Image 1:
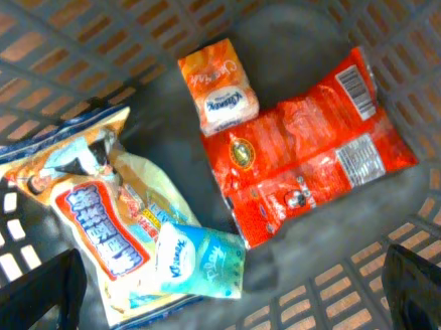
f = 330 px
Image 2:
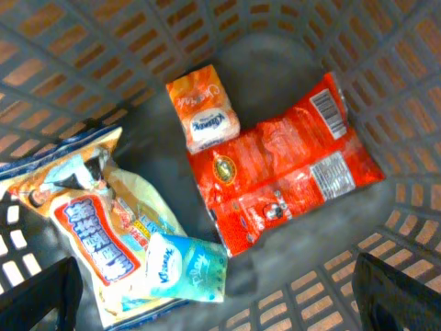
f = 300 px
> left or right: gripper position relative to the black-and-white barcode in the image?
left
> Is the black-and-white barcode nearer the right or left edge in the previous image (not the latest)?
right
